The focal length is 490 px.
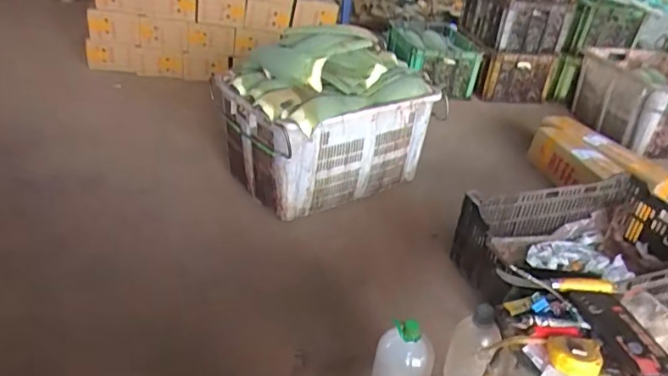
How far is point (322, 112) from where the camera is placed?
4.510 ft

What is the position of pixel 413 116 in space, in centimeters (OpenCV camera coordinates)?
(27.0, -24.4, 167.5)

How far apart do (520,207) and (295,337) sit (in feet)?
2.435

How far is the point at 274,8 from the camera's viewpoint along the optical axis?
2.449m

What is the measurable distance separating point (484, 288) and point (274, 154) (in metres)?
0.684

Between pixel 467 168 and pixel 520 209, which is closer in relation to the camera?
pixel 520 209

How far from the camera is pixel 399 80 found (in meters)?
1.689

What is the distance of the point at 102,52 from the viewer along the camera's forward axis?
2502mm

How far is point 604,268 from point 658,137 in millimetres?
1294

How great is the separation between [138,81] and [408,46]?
1444mm

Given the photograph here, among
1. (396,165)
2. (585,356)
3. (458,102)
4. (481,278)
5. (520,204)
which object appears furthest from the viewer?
(458,102)

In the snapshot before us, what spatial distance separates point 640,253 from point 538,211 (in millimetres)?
332

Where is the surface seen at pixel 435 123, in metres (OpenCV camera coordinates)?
(0.395, -0.253, 1.918)

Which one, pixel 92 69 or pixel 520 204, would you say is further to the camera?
pixel 92 69

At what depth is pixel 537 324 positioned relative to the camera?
74.8 cm

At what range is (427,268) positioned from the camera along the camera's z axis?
1.473 meters

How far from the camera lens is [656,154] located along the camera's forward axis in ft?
7.869

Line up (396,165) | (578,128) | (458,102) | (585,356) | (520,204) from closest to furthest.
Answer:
1. (585,356)
2. (520,204)
3. (396,165)
4. (578,128)
5. (458,102)

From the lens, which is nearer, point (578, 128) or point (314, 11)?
point (578, 128)

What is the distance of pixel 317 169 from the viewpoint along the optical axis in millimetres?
1500

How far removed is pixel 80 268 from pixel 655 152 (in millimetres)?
2534

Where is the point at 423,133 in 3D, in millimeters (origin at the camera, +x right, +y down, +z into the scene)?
(325, -199, 1787)

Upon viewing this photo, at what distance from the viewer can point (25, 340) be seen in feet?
3.736
